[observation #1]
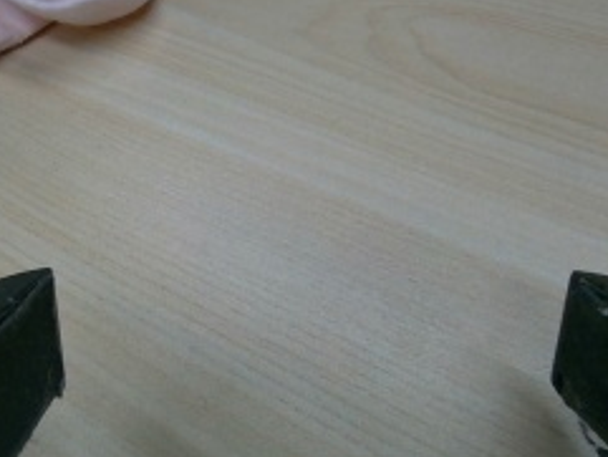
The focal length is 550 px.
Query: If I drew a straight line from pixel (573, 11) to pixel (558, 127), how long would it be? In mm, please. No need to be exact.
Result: around 48 mm
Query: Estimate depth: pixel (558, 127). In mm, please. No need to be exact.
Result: around 146 mm
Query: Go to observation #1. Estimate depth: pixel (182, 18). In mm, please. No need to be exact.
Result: around 184 mm
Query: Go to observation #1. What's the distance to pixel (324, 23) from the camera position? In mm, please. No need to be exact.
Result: around 176 mm
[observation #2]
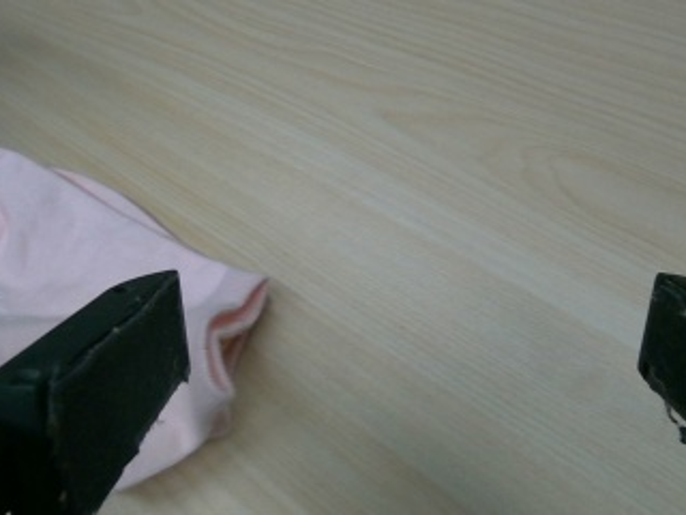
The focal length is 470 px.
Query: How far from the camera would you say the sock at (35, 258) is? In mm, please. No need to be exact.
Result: around 219 mm
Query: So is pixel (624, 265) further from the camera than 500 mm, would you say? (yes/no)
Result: no
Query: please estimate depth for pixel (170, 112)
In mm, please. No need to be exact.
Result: around 267 mm
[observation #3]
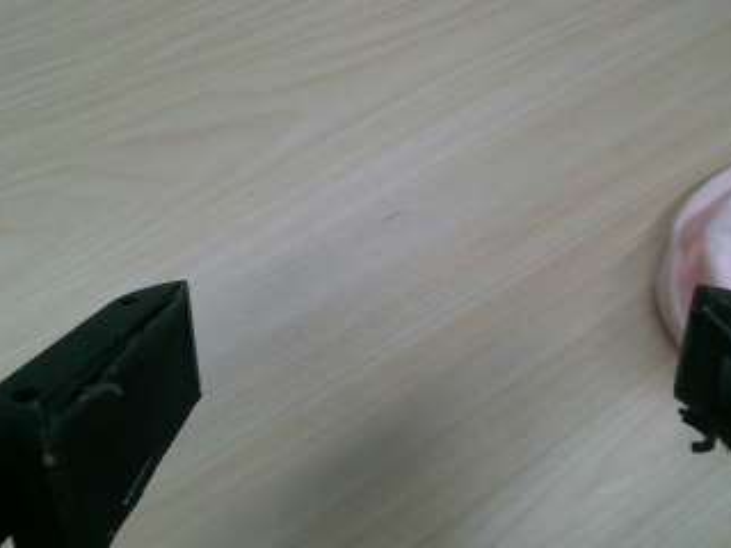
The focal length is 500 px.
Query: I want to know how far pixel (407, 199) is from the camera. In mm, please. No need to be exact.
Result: around 186 mm
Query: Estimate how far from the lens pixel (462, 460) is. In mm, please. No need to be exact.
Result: around 149 mm
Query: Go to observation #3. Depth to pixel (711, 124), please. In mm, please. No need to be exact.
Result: around 209 mm
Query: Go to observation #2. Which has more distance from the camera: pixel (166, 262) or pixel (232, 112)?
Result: pixel (232, 112)
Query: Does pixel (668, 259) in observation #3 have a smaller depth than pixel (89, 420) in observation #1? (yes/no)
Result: no
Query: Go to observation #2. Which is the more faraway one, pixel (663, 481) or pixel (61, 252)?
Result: pixel (61, 252)
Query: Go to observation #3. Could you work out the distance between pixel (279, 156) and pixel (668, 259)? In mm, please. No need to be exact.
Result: around 150 mm
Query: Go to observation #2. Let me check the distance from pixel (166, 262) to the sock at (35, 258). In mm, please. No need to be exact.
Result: around 64 mm
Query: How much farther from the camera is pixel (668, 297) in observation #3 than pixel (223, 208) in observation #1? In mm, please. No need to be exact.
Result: 29 mm
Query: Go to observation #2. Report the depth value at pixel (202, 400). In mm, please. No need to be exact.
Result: around 168 mm
